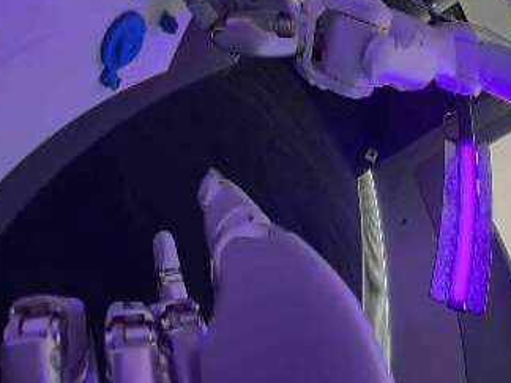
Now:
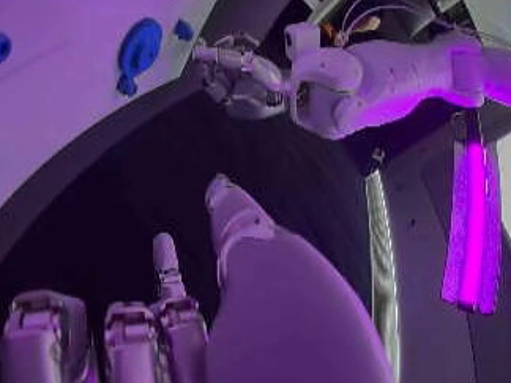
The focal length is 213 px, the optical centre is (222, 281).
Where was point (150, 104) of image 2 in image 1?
[136, 98]
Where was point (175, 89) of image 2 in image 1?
[162, 83]
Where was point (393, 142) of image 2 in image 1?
[385, 144]
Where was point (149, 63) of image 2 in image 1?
[132, 56]
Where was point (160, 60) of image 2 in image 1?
[144, 54]
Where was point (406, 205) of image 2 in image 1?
[397, 205]
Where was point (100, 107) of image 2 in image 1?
[83, 101]
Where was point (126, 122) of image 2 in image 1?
[112, 115]
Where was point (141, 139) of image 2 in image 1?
[127, 133]
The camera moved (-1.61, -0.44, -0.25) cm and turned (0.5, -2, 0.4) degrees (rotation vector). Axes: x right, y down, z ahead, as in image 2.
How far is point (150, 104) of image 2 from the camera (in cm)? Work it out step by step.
Same point in image 1: (136, 98)
Lens distortion: too large to triangulate
Depth ≈ 34.3 cm
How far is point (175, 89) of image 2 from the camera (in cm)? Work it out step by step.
Same point in image 1: (162, 83)
Lens distortion: too large to triangulate
Depth ≈ 37.9 cm
